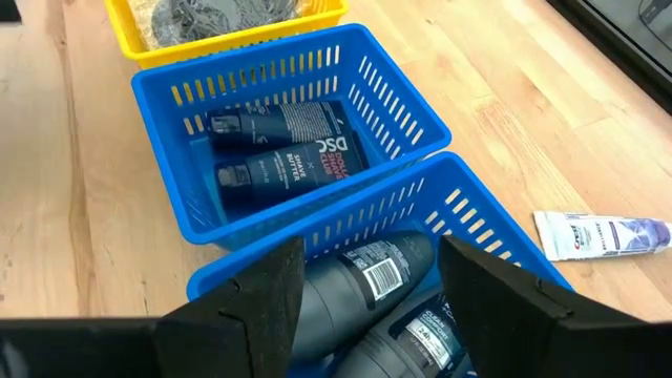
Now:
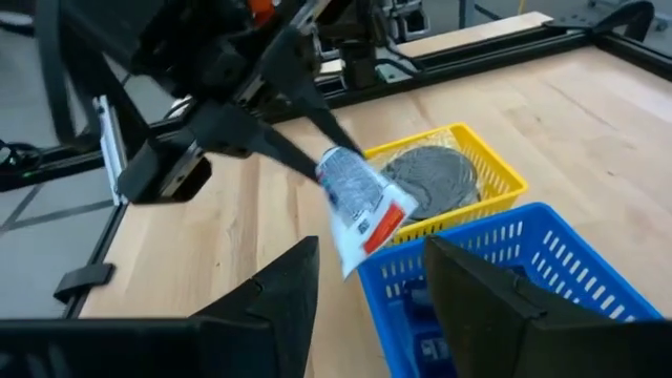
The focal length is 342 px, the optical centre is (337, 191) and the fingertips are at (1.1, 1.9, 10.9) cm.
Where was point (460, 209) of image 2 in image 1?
[272, 24]
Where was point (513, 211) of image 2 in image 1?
[327, 31]
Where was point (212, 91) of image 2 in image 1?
out of view
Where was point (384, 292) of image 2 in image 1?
[183, 126]
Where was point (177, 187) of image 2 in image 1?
out of view
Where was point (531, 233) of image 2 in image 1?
[347, 60]
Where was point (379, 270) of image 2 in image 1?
[171, 95]
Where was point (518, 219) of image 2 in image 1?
[334, 43]
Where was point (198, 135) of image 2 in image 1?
out of view
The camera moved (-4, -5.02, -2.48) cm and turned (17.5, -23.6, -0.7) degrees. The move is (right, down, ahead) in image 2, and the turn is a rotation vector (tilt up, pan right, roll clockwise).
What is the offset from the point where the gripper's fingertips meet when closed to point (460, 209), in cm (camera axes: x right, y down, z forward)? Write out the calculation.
In image 1: (272, 24)
Lens distortion: small
Without the rotation = (272, 24) rotated by (-17.5, 23.6, 0.7) degrees = (417, 140)
Disparity in y = 140 − 209 = -69 px
Pixels from centre = 140 − 191 = -51 px
Depth = (focal length × move down − pixels from centre × move ahead) / disparity = (342 × (-5.02) − (-51) × (-2.48)) / (-69) = (-1716.84 − 126.48) / (-69) = -1843.32 / (-69) = 26.7 cm
Right of the camera = (x − centre x) × depth / focal length = (460 − 337) × 26.7 / 342 = 9.6 cm
Down from the camera = (y − centre y) × depth / focal length = (209 − 191) × 26.7 / 342 = 1.4 cm
Offset = (right, down, depth) − fingertips = (9.6, 1.4, 26.7) − (1.1, 1.9, 10.9) = (8.5, -0.5, 15.8) cm
Between the fingers? no
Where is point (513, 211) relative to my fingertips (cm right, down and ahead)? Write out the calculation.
In image 1: (327, 31)
Lens distortion: small
Without the rotation = (327, 31) rotated by (-17.5, 23.6, 0.7) degrees = (471, 141)
Disparity in y = 141 − 211 = -70 px
Pixels from centre = 141 − 191 = -50 px
Depth = (focal length × move down − pixels from centre × move ahead) / disparity = (342 × (-5.02) − (-50) × (-2.48)) / (-70) = (-1716.84 − 124) / (-70) = -1840.84 / (-70) = 26.3 cm
Right of the camera ≈ 13.7 cm
Down from the camera ≈ 1.5 cm
Offset = (right, down, depth) − fingertips = (13.7, 1.5, 26.3) − (1.1, 1.9, 10.9) = (12.6, -0.4, 15.4) cm
Between the fingers? no
